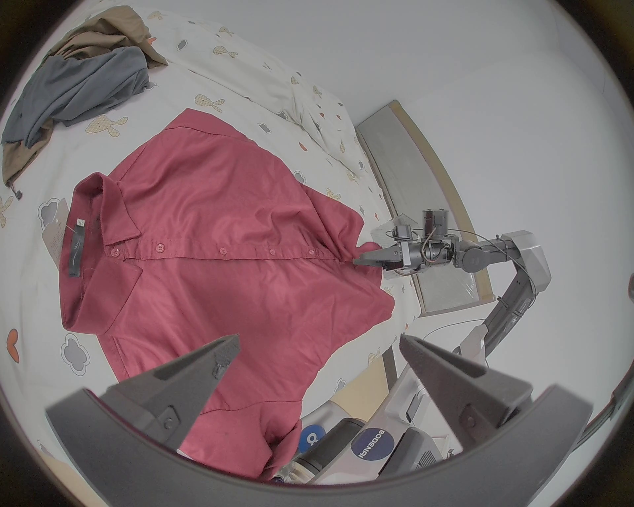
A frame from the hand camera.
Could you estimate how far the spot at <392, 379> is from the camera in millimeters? 1029 millimeters.
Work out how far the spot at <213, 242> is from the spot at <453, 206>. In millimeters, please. Best guess: 1103 millimeters.
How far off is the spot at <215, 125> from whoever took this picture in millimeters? Estimated at 227 millimeters.
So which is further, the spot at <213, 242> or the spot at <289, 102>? The spot at <289, 102> sits farther back.
